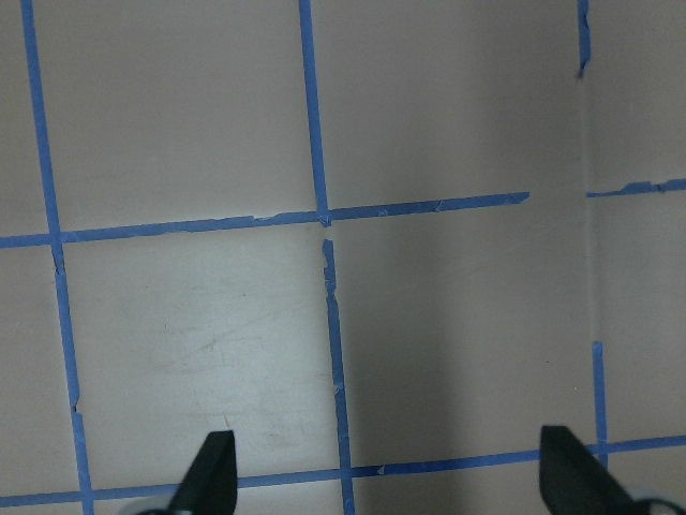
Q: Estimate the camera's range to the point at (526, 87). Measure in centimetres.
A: 44.0 centimetres
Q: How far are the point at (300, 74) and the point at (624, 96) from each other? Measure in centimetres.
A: 28.9 centimetres
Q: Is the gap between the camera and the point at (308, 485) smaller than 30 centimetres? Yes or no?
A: No
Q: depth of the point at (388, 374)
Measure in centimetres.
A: 45.7 centimetres
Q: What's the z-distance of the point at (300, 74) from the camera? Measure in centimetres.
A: 43.6 centimetres
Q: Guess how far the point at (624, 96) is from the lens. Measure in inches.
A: 17.4 inches
